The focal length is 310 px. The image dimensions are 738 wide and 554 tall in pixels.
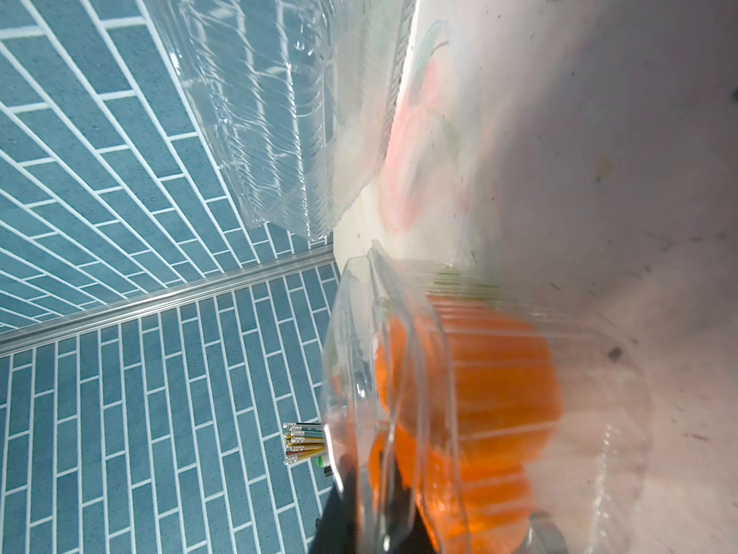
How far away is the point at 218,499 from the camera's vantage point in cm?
57.9

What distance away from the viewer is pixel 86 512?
54.6 cm

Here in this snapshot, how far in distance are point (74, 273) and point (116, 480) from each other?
1.210 feet

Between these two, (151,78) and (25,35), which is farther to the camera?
(151,78)

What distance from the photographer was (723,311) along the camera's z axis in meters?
0.082

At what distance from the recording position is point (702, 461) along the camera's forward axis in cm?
9.4

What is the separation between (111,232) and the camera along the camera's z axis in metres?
0.488

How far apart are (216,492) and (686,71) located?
762 millimetres

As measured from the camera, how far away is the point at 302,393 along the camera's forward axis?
2.195ft

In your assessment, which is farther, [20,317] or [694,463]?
[20,317]

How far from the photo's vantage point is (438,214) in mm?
212

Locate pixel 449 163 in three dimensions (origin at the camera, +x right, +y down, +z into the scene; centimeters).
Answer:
(4.7, -6.2, 18.5)

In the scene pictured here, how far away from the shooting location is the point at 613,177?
0.328 feet

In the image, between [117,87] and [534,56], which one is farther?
[117,87]

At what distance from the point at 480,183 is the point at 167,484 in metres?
0.736

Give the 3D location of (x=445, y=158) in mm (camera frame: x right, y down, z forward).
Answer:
(45, -65, 187)

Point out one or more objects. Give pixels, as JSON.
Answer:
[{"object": "box", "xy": [348, 336]}, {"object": "oranges", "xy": [481, 383]}]

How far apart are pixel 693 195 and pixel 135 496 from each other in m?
0.817
